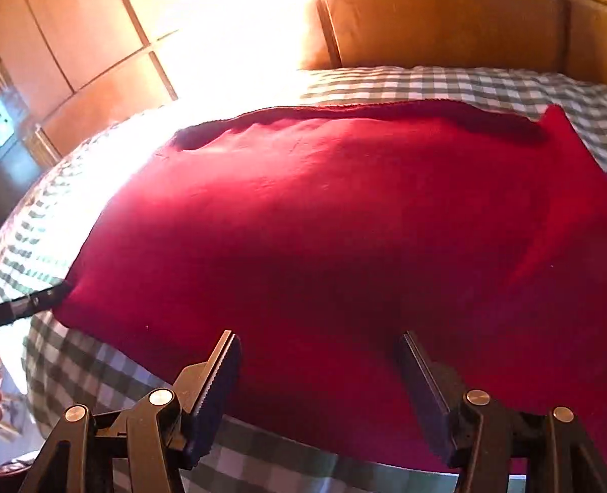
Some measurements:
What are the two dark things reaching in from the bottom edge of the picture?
Gripper fingers

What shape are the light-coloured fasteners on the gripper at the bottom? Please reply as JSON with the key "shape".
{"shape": "round"}

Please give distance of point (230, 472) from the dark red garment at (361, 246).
Roughly 129 mm

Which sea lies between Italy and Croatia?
The Adriatic Sea lies between Italy and Croatia.

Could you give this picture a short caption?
Red cloth on a checked surface

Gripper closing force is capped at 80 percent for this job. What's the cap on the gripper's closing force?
80 percent

